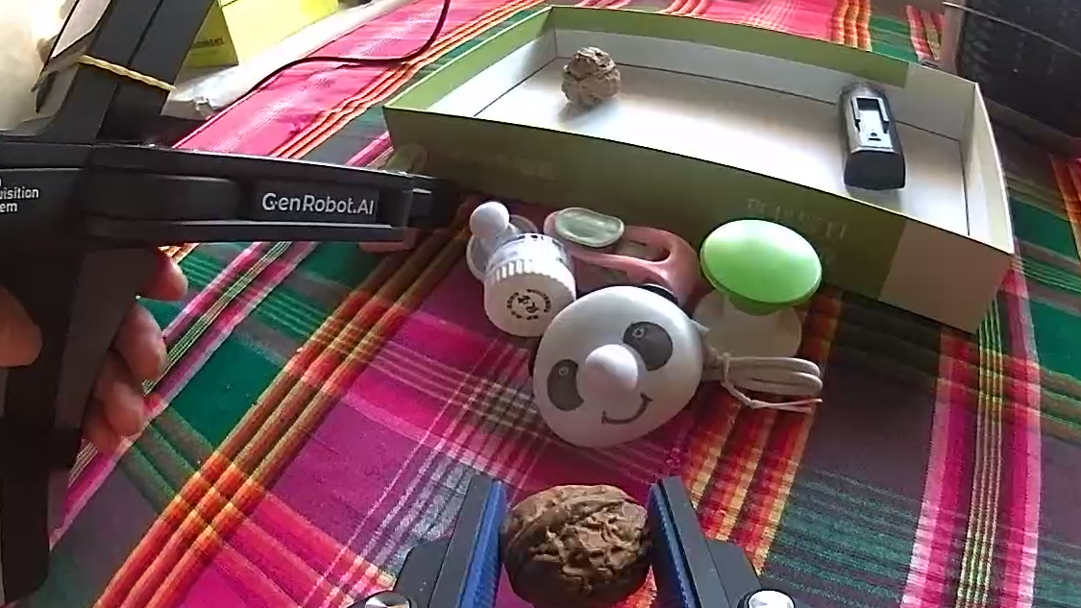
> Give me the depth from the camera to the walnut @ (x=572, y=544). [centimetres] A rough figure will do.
10 centimetres
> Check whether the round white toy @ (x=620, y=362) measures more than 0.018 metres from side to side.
Yes
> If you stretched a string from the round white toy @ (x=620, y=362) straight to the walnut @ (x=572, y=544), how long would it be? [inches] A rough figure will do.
2 inches
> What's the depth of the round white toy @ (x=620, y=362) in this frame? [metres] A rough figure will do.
0.14 metres
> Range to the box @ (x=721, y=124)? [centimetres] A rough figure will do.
26 centimetres
